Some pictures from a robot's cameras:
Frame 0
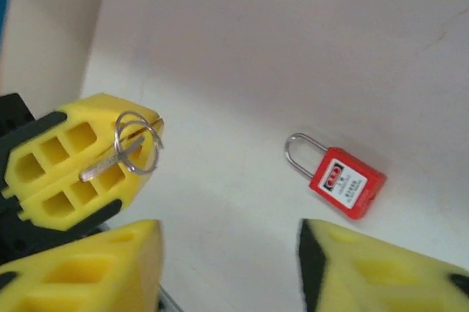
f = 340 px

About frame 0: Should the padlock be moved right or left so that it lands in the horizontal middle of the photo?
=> left
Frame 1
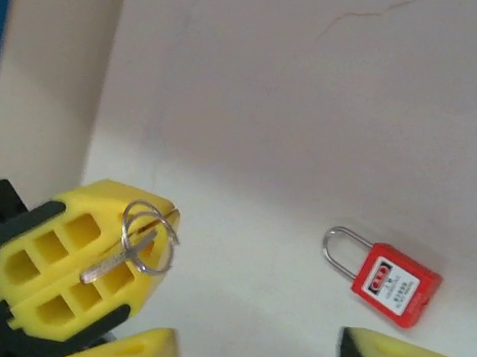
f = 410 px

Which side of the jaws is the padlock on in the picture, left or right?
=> right
